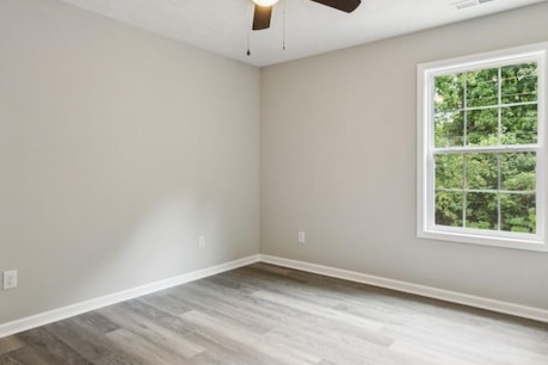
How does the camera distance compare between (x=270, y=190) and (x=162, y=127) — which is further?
(x=270, y=190)

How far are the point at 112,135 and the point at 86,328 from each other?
1.58 metres

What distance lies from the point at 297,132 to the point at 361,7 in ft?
5.64

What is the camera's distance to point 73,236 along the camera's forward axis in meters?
3.10

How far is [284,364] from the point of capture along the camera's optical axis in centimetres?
238

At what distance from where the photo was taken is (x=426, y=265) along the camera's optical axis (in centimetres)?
362

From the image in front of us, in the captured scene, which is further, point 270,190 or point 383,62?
point 270,190

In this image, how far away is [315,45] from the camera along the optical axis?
401 centimetres

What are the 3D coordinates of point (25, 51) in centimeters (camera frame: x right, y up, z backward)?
(-184, 97, -277)

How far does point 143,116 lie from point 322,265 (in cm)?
250

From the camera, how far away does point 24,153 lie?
280 centimetres

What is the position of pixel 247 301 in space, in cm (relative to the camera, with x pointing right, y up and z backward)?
(-24, -106, -345)

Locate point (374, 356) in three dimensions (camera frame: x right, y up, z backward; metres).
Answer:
(0.64, -1.10, -2.48)

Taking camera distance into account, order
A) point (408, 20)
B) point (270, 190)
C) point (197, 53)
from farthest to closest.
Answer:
point (270, 190) → point (197, 53) → point (408, 20)

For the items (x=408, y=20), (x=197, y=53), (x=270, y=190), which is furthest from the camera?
(x=270, y=190)

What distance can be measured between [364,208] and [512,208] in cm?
131

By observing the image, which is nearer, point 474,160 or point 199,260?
point 474,160

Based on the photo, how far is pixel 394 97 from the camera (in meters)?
3.75

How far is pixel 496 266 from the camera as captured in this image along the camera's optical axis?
128 inches

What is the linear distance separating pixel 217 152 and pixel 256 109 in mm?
873

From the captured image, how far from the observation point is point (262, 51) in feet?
13.8

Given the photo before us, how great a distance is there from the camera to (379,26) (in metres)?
3.47

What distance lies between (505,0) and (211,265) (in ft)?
12.1
